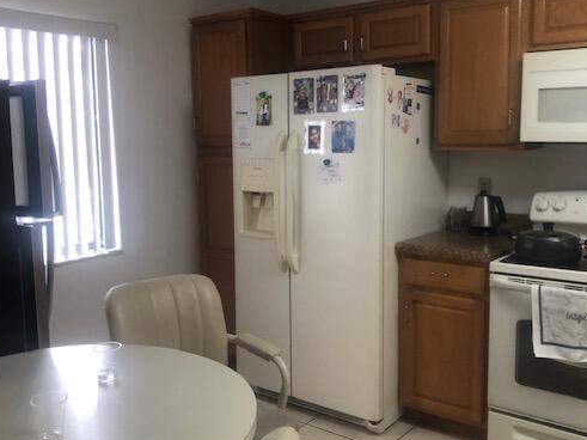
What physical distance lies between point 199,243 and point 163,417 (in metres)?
2.39

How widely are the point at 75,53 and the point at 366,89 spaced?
1521 millimetres

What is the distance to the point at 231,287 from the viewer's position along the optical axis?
3.68 m

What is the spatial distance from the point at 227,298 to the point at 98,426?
223 cm

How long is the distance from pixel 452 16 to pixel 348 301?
148 cm

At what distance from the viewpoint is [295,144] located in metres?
2.94

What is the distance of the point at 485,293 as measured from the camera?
8.91ft

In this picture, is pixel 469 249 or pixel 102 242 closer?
pixel 469 249

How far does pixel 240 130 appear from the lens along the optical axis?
10.4ft

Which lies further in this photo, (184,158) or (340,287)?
(184,158)

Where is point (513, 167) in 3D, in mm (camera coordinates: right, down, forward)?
(1158, -275, 3209)

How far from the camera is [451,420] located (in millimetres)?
2980

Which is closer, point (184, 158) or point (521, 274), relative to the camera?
point (521, 274)

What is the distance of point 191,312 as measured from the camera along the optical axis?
7.66 feet

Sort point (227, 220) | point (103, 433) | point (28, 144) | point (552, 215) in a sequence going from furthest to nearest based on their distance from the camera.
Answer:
point (227, 220)
point (552, 215)
point (28, 144)
point (103, 433)

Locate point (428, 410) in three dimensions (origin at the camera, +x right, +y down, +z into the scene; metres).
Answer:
(0.65, 0.92, 2.96)

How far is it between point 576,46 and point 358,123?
39.7 inches

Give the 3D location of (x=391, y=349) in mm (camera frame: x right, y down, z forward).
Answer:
(476, 629, 2975)

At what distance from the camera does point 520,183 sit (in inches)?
126

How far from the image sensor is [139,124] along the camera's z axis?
3442mm

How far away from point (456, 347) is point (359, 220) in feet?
2.42

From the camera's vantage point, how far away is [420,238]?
3.06 m

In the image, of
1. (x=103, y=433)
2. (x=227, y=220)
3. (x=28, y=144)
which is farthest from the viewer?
(x=227, y=220)
